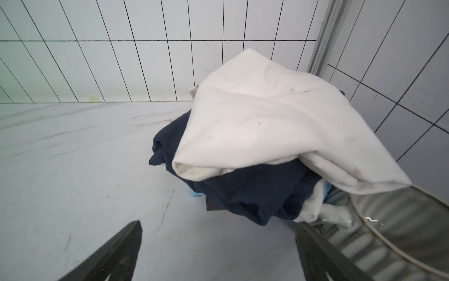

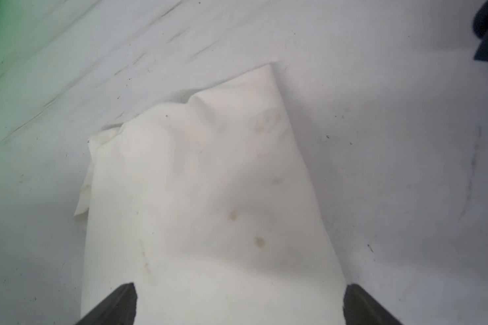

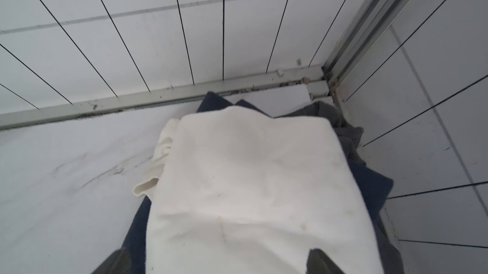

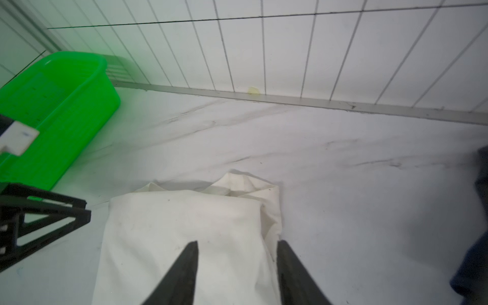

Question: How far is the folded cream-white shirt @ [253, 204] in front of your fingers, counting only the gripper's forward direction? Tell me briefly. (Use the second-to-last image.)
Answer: Estimated 3.5 inches.

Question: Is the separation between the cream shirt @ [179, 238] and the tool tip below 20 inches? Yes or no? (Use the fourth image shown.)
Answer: Yes.

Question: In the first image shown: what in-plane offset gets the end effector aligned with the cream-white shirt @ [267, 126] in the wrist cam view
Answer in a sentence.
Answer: Move 1.9 inches right and 1.2 inches up.

